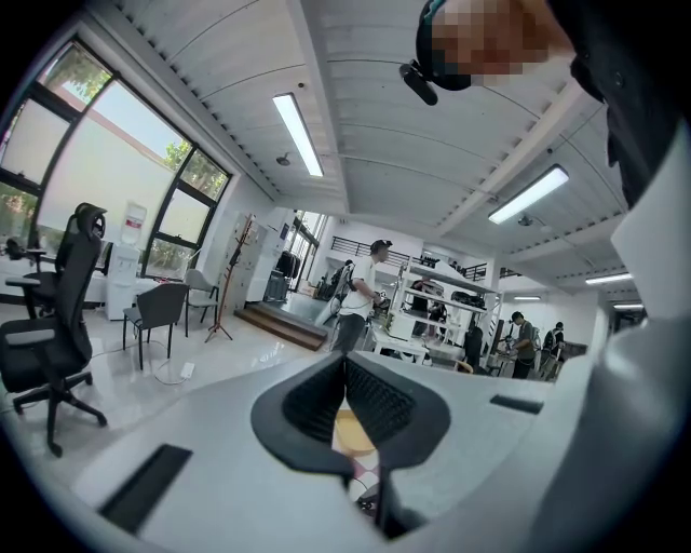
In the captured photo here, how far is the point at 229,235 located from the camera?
2.333m

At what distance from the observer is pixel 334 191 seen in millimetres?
3030

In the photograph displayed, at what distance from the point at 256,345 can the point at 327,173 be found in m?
2.941

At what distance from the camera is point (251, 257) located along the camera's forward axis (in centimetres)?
292.9

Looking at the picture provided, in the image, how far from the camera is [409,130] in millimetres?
1320

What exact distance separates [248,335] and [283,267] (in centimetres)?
238.0

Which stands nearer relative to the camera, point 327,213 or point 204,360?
point 204,360

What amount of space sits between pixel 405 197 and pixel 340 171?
1184 millimetres

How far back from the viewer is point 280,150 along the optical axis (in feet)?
6.970

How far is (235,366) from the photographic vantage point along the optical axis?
144.1 cm

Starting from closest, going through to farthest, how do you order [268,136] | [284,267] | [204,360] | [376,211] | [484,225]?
[204,360] → [268,136] → [484,225] → [376,211] → [284,267]

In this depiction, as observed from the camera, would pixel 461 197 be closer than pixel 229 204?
Yes

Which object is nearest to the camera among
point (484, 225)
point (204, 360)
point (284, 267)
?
point (204, 360)

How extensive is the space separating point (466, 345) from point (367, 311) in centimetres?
189.2

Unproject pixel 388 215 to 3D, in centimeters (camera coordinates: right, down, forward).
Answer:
(93.2, -127.9, 332.9)

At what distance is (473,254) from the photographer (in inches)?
117.39

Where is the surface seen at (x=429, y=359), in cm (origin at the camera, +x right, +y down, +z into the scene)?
(142.6, 143.0, 239.8)

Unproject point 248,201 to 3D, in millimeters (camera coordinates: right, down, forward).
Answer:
(-1981, -1518, 2919)

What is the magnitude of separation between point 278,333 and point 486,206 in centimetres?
399.4

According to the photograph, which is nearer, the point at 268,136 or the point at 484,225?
the point at 268,136

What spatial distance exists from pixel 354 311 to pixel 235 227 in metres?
2.343

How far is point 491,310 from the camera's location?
264.1 cm

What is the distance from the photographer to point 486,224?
7.555 ft
